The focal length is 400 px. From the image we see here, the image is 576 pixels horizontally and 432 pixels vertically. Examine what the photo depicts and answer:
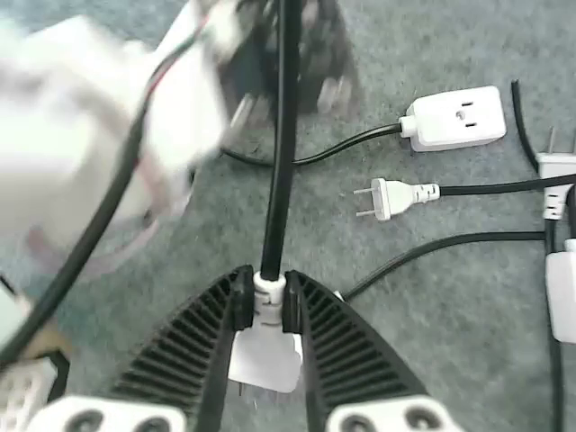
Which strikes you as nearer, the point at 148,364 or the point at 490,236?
the point at 148,364

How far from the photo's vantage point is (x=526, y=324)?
0.24 metres

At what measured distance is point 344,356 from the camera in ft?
0.31

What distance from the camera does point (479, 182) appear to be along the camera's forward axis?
0.25 metres

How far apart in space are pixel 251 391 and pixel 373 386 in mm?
164

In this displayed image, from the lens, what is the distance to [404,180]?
0.24 metres

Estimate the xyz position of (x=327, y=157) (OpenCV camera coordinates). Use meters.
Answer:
(0.018, -0.035, 0.244)

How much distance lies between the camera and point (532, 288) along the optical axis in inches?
9.48

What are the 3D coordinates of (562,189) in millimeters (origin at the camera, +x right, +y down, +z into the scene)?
(156, -16, 238)

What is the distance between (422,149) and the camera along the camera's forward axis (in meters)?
0.24

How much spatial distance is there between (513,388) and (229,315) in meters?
0.20

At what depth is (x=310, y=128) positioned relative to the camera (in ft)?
0.80

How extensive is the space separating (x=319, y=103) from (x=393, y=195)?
7.2 cm

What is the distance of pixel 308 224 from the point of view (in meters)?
0.24

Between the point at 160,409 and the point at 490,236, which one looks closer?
the point at 160,409

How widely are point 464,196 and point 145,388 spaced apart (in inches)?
8.45

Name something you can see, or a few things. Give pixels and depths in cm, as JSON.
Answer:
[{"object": "outlet socket", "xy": [454, 118], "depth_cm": 22.8}, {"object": "grey tabletop", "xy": [432, 361], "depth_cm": 23.5}]
